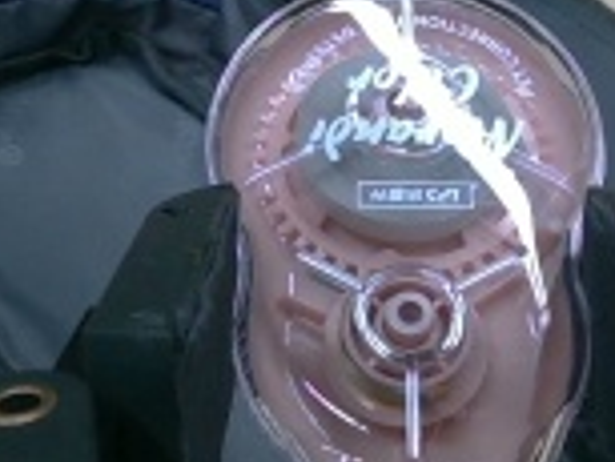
**Determine whether the surface at x=38, y=210 is located at a distance greater than 10 cm from the camera. (yes/no)**
Yes.

**What's the distance from my viewpoint to the surface at x=319, y=283, in centimetres?**
9 cm.

**How far away from the viewer does the surface at x=355, y=30 sit, in centimetres?**
11 cm.

